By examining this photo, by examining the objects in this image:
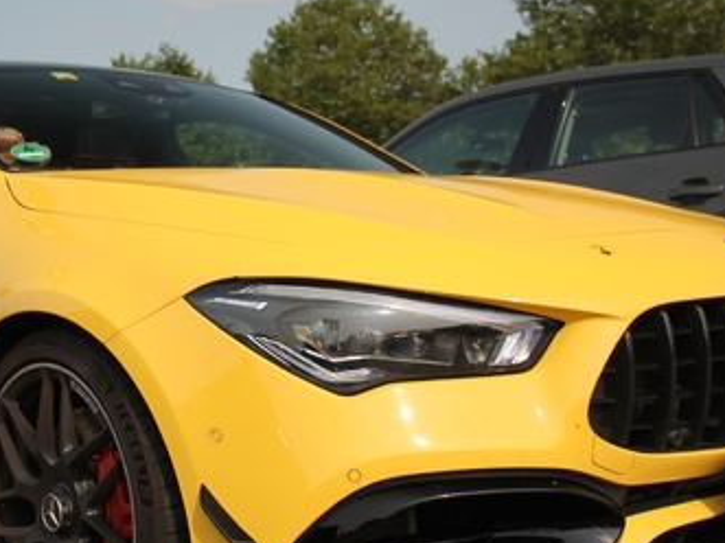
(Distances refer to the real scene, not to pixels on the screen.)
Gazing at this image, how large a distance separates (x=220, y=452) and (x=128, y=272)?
1.70 ft

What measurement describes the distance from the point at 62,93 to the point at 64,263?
45.5 inches

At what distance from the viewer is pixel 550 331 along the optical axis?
244 cm

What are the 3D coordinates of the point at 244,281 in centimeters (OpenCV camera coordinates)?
(-24, 2, 246)

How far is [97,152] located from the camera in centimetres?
356

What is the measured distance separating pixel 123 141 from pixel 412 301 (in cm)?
157

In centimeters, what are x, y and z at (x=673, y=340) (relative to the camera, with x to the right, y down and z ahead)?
(65, 15, 258)

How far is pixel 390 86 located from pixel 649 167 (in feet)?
177

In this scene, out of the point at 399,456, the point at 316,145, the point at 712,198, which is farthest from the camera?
the point at 712,198

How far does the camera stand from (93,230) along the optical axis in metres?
2.83

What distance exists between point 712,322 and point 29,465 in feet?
5.46

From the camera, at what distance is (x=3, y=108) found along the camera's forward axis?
11.8 ft

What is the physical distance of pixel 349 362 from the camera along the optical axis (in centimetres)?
233

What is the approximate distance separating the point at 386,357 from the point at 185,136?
5.62ft

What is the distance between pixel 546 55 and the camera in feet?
151

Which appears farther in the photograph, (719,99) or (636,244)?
(719,99)

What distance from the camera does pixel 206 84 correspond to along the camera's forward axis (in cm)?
444

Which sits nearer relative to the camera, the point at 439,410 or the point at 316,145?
the point at 439,410

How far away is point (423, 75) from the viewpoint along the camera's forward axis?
5930 centimetres

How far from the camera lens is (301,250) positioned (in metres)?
2.47

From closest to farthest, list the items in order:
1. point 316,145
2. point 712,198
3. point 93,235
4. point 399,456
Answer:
point 399,456
point 93,235
point 316,145
point 712,198

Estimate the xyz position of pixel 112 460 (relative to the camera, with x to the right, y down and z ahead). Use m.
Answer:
(-0.58, 0.44, 2.72)

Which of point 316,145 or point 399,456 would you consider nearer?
point 399,456
